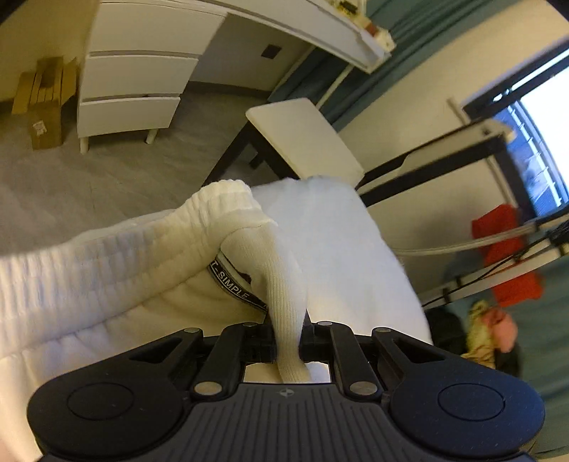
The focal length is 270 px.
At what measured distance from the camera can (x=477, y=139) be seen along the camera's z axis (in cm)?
49.7

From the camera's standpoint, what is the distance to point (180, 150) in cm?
104.1

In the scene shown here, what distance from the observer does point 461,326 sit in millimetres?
893

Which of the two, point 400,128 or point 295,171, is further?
point 400,128

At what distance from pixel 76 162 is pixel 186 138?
0.516 m

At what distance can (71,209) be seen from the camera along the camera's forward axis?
26.70 inches

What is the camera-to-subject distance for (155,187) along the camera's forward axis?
2.980 feet

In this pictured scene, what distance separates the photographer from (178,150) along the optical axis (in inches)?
40.54

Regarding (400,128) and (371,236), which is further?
(400,128)

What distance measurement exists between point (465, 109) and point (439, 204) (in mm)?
566

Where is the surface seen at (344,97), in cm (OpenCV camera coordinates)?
(33.3, -87.6, 135.0)

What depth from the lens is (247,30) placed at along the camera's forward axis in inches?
38.97

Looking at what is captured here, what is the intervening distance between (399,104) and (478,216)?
2.445ft

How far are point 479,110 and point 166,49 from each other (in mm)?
1480

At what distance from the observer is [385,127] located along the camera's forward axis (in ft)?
4.404

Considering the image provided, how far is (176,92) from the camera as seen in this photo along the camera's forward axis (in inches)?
29.66

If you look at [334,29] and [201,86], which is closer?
[334,29]

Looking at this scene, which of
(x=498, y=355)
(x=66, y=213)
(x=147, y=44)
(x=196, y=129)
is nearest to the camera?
(x=147, y=44)

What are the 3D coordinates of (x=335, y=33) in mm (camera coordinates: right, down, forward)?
(194, -848, 782)

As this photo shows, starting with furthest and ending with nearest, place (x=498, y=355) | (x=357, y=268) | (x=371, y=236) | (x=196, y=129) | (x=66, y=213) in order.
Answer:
(x=196, y=129), (x=498, y=355), (x=66, y=213), (x=371, y=236), (x=357, y=268)

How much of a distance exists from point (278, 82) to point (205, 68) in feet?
1.780

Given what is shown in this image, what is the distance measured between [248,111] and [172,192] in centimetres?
44.0

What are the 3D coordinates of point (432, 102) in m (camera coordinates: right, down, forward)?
(0.788, -0.788, 1.123)
